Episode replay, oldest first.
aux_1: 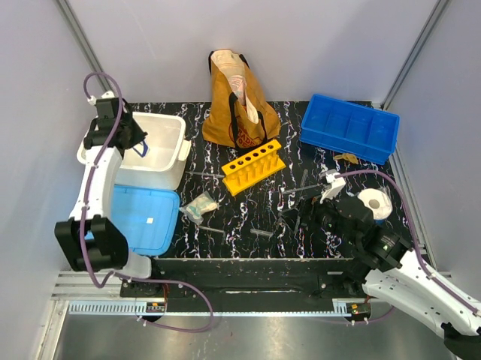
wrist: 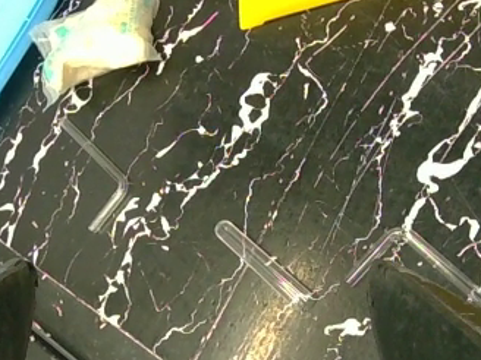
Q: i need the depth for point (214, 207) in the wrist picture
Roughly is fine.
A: 384 mm
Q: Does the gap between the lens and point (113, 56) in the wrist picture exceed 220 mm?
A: Yes
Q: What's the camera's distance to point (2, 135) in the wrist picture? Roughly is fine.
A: 490 mm
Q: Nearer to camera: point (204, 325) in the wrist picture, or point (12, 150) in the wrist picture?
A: Point (204, 325) in the wrist picture
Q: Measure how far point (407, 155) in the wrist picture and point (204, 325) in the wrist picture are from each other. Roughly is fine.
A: 161 mm
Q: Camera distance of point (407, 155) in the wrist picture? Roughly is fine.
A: 342 mm
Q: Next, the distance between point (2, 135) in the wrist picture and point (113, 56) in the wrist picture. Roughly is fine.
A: 144 mm
